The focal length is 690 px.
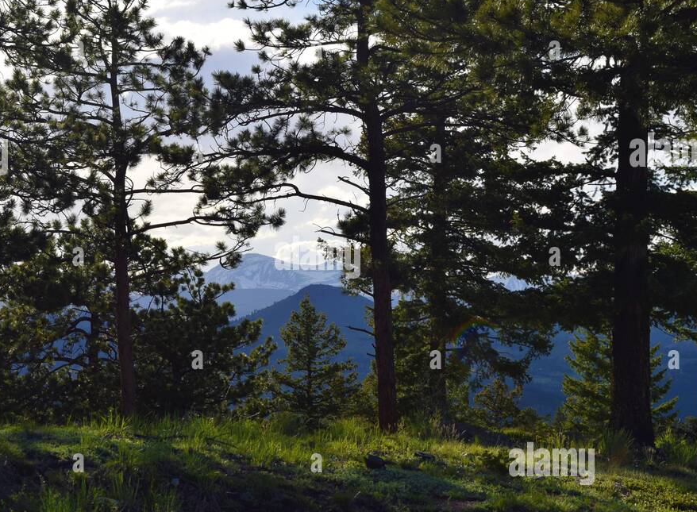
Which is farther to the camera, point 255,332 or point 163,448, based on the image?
point 255,332

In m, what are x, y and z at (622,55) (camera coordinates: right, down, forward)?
(4.23, -3.09, 11.12)

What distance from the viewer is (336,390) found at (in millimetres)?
38180

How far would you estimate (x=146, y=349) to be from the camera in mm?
23795

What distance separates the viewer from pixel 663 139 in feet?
53.6

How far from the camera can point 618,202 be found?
1564 cm

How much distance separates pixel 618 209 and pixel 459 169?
205 inches

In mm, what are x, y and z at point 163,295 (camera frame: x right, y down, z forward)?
(-6429, 1382, 23741)

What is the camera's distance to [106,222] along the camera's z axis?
1770cm

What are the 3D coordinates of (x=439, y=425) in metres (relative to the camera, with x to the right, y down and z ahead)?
(1.81, 3.38, 13.76)

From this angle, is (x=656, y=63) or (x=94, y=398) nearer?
(x=656, y=63)

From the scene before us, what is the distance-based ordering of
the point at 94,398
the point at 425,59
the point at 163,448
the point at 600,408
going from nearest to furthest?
the point at 163,448 < the point at 425,59 < the point at 94,398 < the point at 600,408

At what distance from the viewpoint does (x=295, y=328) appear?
41.6 m

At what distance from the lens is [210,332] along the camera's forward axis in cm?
2506

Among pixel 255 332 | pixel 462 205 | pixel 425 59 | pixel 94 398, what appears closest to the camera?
pixel 425 59

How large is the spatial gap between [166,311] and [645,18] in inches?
758

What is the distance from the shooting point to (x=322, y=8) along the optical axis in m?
14.9

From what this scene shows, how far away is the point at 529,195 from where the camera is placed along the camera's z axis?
54.4 ft

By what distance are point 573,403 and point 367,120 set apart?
31604mm

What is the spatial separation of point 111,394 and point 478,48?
57.0ft

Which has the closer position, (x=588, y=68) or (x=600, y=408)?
(x=588, y=68)

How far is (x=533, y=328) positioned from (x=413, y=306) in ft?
19.7

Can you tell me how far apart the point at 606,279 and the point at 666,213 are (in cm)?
188
